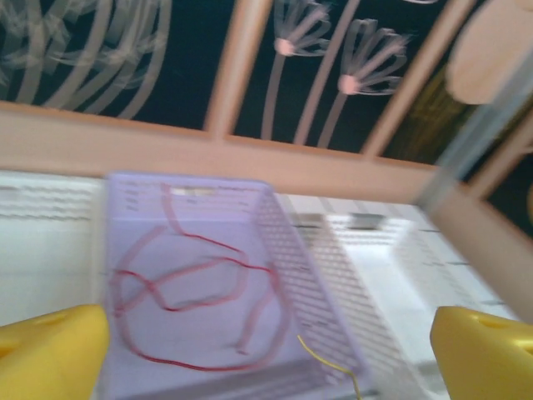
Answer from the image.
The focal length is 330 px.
**Question:** Estimate the left/right move needed to align the gripper with the purple basket located at (287, 275). Answer in m. Answer in a sentence.
**Answer:** That's 0.030 meters right.

**Question:** Along the gripper's forward direction, how far do the fingertips have left to the purple basket located at (287, 275)? Answer in m. Answer in a sentence.
**Answer:** That'd be 0.319 meters.

